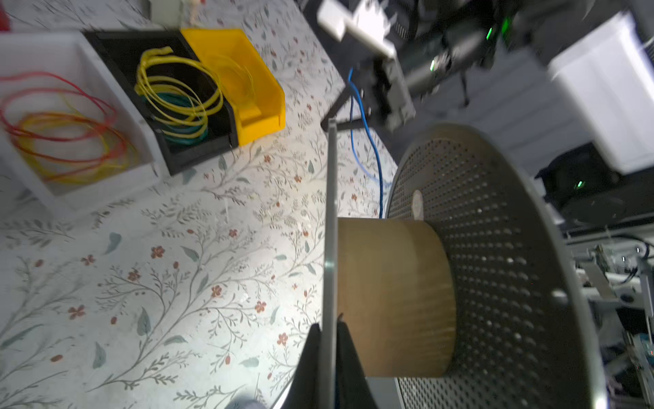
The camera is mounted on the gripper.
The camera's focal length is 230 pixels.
> how far away is the point at (320, 130) from the camera in this shot
Reply in plain English.
Roughly 0.599 m from the viewpoint.
> From the camera, how far is the point at (97, 237)? Reply in plain English.
0.291 m.
> At what distance from the camera does the point at (126, 293) appear? Reply in plain English.
Close to 0.291 m.
